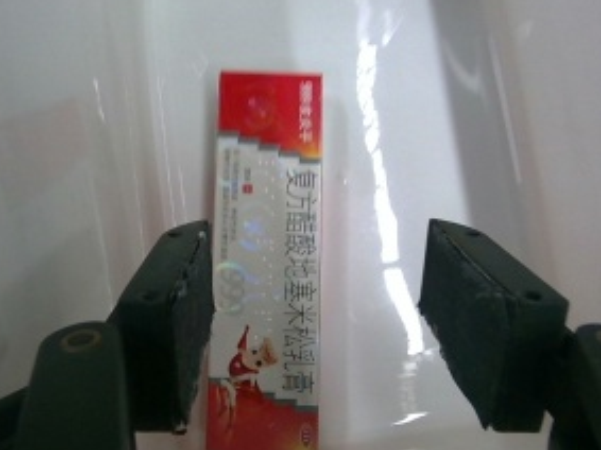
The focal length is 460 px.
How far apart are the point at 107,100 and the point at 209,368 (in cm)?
12.3

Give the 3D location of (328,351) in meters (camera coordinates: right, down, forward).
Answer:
(0.011, 0.053, 0.193)

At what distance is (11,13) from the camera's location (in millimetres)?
199

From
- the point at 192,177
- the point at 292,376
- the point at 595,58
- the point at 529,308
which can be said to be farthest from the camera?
the point at 595,58

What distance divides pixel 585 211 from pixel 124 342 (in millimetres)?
206

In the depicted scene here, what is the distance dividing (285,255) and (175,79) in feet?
0.308

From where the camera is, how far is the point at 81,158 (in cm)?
19.4

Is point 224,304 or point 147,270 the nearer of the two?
point 147,270

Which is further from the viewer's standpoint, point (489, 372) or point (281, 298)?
point (281, 298)

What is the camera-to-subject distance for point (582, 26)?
0.216 m

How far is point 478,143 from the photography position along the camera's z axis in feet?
0.675

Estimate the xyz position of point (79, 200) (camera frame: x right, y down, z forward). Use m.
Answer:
(-0.094, -0.010, 0.192)

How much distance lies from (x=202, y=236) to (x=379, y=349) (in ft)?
0.405

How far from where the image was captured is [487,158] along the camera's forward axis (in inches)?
8.08

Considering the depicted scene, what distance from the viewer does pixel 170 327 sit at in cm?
7.1

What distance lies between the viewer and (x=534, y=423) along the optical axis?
0.076 m

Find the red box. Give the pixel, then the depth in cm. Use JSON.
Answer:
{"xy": [266, 262], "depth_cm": 16.8}

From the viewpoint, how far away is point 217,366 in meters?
0.163
